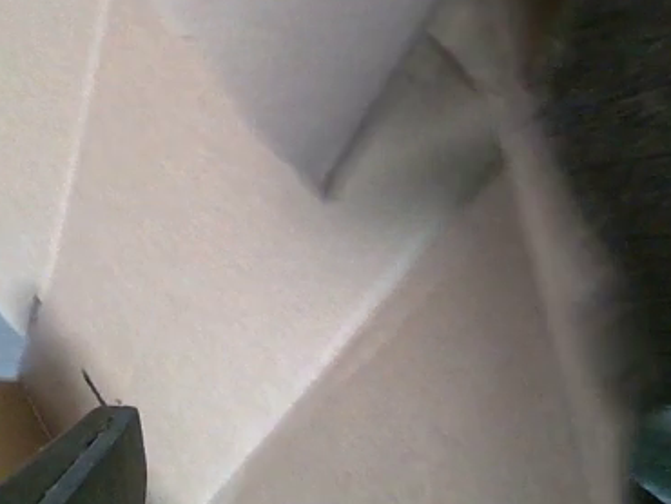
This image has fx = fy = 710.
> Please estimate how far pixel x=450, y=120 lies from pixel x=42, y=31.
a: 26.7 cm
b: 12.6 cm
b
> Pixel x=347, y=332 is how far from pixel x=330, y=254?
1.5 cm
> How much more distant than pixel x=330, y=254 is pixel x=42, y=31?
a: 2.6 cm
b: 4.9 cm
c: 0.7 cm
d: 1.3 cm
b
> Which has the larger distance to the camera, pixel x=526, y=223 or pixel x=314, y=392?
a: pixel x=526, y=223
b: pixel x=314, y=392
b
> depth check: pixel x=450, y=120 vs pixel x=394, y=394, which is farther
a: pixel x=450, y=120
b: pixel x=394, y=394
b
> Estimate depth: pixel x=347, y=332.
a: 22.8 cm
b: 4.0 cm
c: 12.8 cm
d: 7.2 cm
c
